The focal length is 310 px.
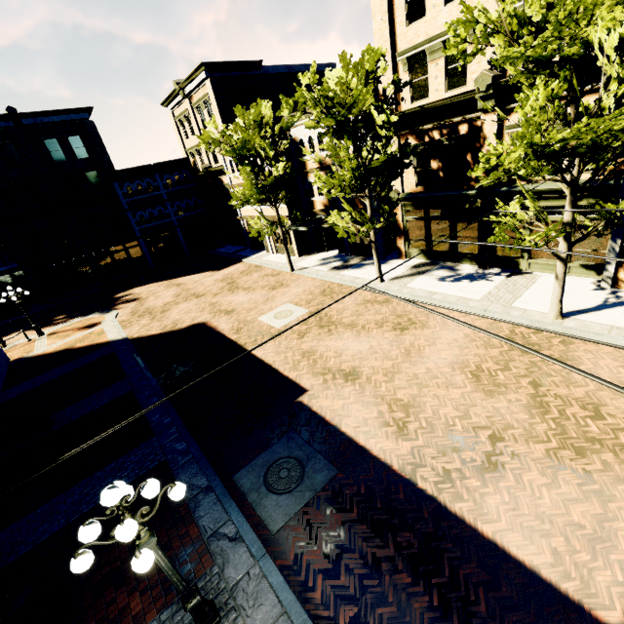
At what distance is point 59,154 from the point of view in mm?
28078

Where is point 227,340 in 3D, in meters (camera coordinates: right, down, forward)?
(-4.14, 1.41, 15.33)

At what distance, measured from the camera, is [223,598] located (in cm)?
585

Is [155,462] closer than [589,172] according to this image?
Yes

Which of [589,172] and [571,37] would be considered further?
[589,172]

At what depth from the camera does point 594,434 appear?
7.30m

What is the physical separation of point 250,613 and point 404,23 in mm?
21160

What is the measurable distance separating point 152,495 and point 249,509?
388cm

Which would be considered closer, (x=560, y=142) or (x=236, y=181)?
(x=560, y=142)

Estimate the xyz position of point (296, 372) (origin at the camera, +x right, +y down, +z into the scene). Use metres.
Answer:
(-0.57, 2.31, 11.82)

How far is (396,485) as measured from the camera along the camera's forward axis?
7.21m

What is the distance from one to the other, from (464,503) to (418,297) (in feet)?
31.8

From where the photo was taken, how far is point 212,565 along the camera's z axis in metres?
6.38

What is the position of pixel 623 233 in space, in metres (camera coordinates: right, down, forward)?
(11.26, -2.84, 11.28)

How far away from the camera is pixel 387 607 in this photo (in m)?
5.35

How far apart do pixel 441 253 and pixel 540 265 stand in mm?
4843

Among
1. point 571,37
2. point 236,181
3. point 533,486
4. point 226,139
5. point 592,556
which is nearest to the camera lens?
point 592,556

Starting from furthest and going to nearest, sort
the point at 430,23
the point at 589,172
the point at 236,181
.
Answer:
the point at 236,181
the point at 430,23
the point at 589,172

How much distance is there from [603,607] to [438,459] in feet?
10.6

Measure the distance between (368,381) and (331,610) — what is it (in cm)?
604

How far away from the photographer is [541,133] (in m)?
8.23

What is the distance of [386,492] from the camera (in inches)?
280

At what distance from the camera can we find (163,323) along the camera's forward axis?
19156mm
